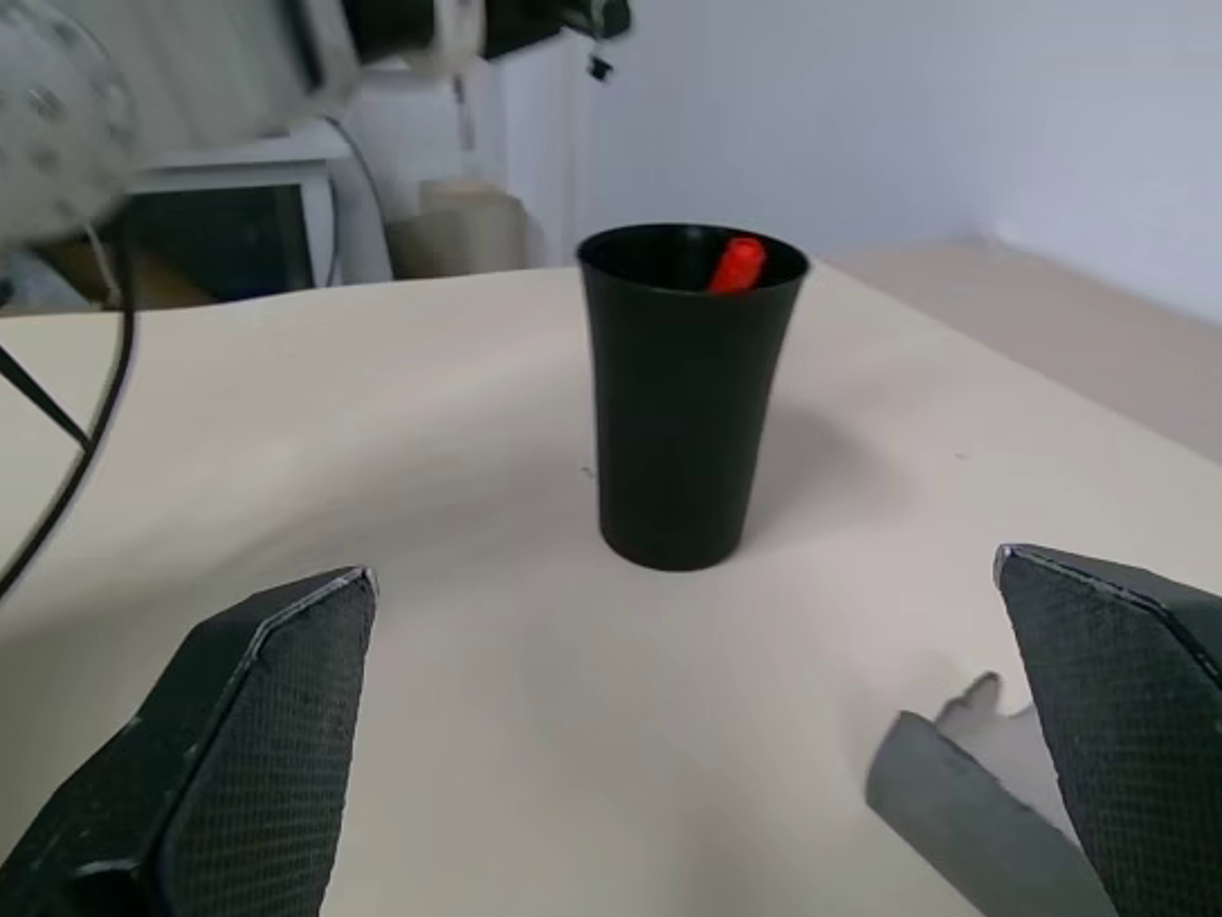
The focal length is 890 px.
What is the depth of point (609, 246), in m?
0.325
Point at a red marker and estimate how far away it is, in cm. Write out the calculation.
Location: (744, 257)
Edge pixels: (730, 293), (752, 239)
Size in pixels = √((752 − 730)² + (293 − 239)²) = 58 px
Physical size ≈ 1.8 cm
Distance from the camera = focal length × physical size / size in pixels = 890 × 1.8 / 58 = 27.6 cm
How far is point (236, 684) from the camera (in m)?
0.068
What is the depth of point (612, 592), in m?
0.332
